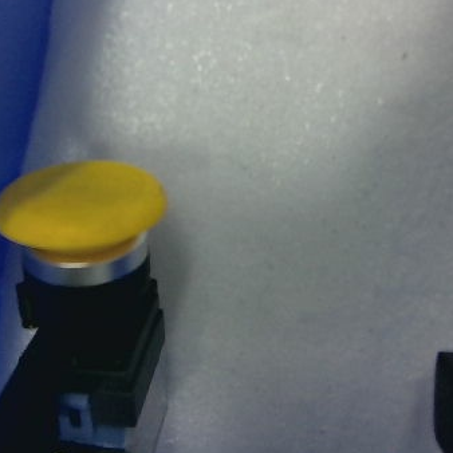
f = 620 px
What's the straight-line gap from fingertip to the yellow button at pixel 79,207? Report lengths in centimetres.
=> 6.3 cm.
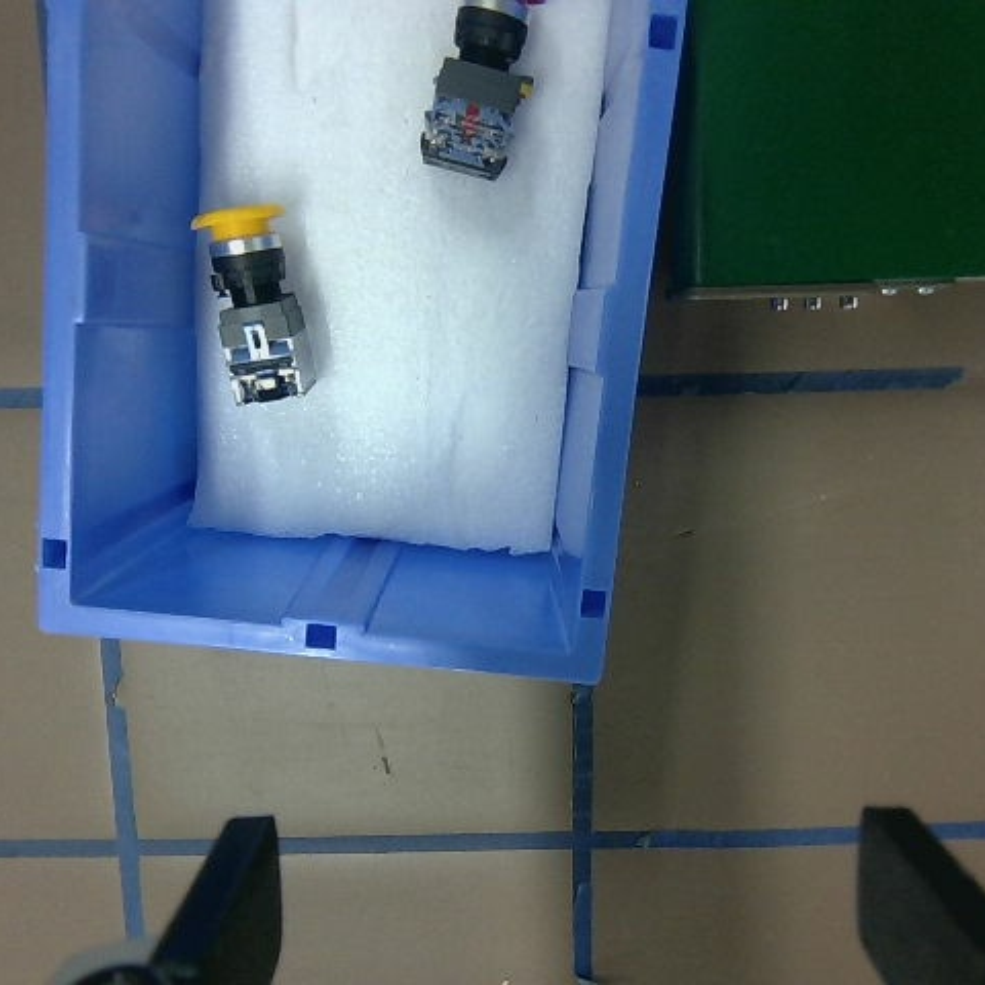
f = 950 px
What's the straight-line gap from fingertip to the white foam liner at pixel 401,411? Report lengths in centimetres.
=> 29.0 cm.
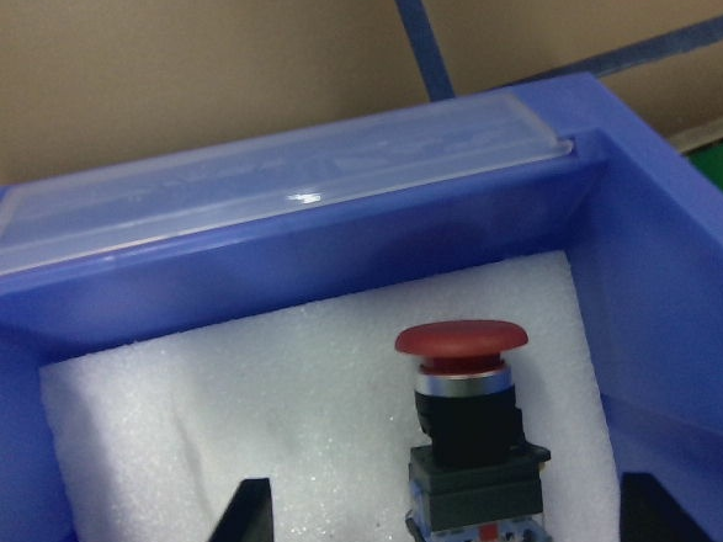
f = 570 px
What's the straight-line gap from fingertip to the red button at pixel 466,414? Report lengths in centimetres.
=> 2.3 cm.
